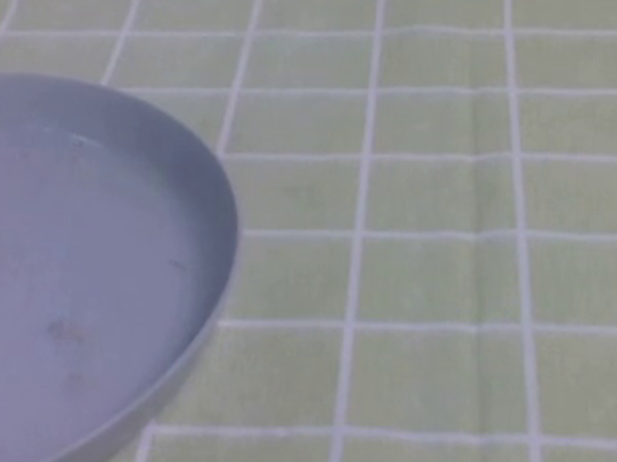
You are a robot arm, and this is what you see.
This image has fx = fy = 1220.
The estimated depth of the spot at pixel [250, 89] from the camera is 43.4 cm.
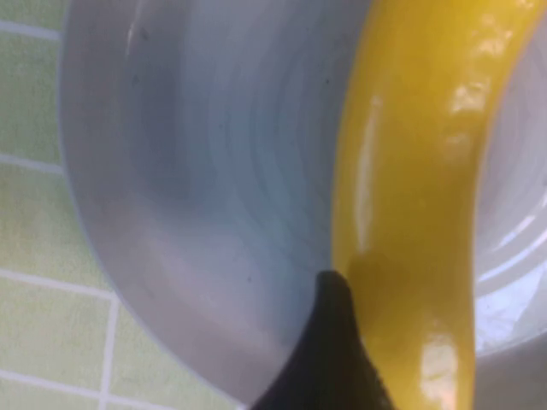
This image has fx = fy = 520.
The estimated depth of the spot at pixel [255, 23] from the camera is 14.4 cm.
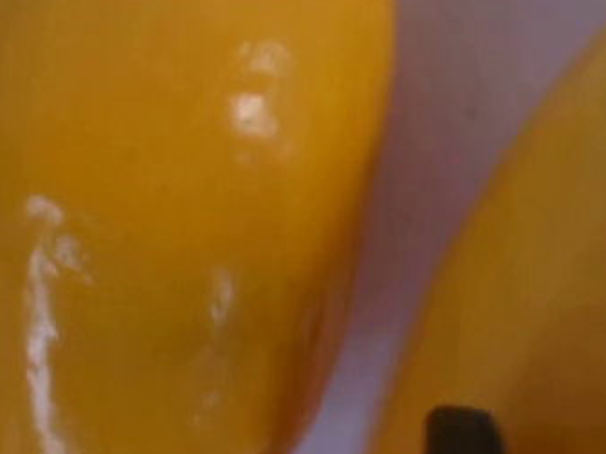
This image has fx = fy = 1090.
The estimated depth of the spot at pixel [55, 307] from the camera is 15.2 cm.
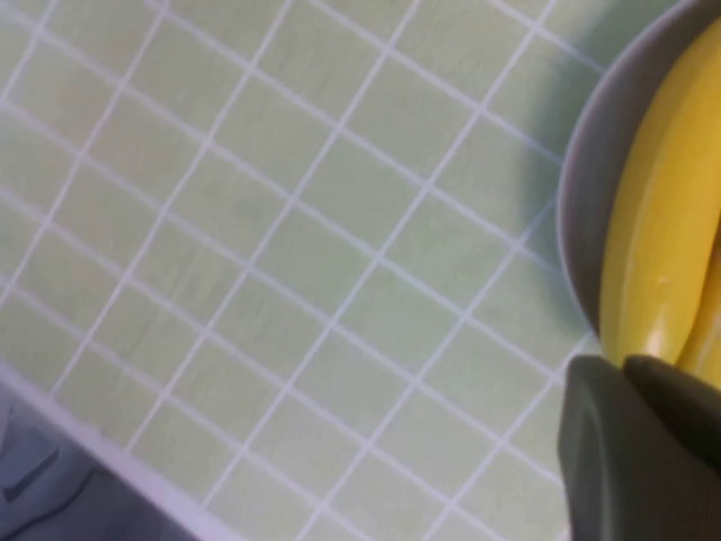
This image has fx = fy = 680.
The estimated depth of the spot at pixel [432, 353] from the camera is 31.7 cm.
